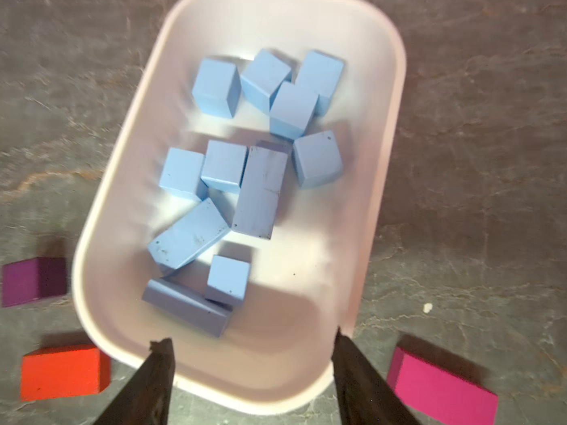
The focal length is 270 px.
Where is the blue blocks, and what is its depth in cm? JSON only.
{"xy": [224, 165], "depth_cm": 20.1}
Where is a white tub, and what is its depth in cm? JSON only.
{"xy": [363, 215], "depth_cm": 15.9}
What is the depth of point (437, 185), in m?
0.217
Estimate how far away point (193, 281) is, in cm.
21.7
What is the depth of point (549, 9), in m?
0.239
